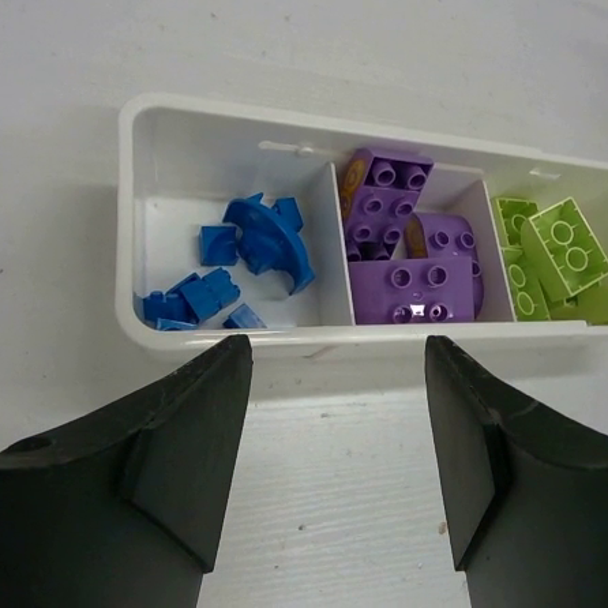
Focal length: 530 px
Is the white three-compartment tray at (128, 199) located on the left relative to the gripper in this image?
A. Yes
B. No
A.
